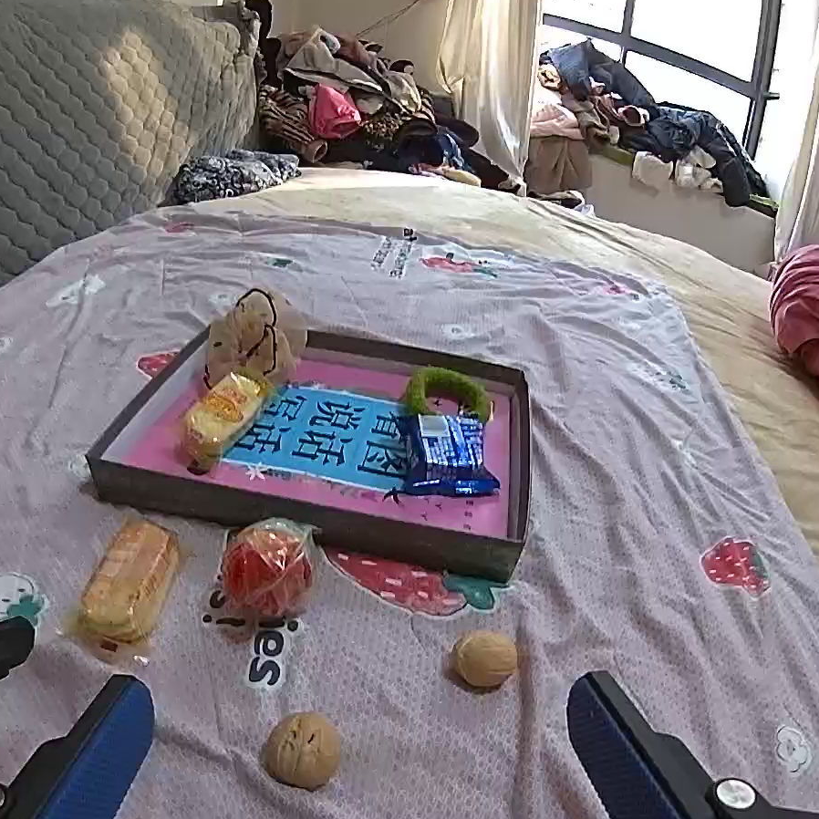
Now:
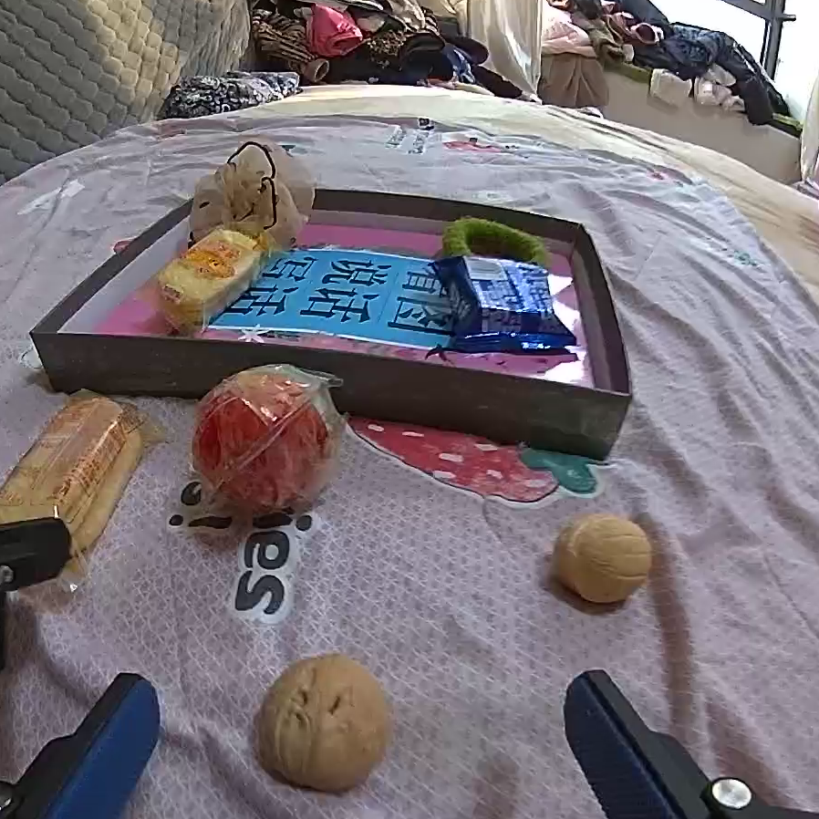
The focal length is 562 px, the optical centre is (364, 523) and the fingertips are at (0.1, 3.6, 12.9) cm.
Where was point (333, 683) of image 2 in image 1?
[310, 727]
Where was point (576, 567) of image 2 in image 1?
[463, 665]
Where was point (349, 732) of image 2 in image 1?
[318, 754]
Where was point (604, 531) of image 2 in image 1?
[482, 643]
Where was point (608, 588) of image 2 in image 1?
[485, 678]
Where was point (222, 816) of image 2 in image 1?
[243, 801]
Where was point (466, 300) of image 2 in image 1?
[417, 454]
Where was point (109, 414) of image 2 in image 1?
[159, 539]
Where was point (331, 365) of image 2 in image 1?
[314, 514]
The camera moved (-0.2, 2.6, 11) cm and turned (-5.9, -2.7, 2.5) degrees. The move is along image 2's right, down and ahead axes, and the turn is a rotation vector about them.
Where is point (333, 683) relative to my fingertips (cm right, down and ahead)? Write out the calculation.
Same point in image 1: (310, 727)
Lens distortion: too large to triangulate
Depth by eye ≈ 13.2 cm
Right of the camera = (x - centre x) · depth / focal length = (333 - 364) · 13.2 / 562 = -0.7 cm
Down from the camera = (y - centre y) · depth / focal length = (683 - 523) · 13.2 / 562 = 3.8 cm
Offset = (right, down, depth) - fingertips = (-0.7, 3.8, 13.2) - (0.1, 3.6, 12.9) = (-0.8, 0.2, 0.3) cm
Between the fingers? yes
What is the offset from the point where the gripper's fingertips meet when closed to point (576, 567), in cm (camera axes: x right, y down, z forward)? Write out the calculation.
Same point in image 1: (463, 665)
Lens distortion: too large to triangulate
Depth by eye ≈ 16.8 cm
Right of the camera ≈ 6.7 cm
Down from the camera ≈ 1.4 cm
Offset = (right, down, depth) - fingertips = (6.7, 1.4, 16.8) - (0.1, 3.6, 12.9) = (6.6, -2.2, 3.9) cm
Between the fingers? no
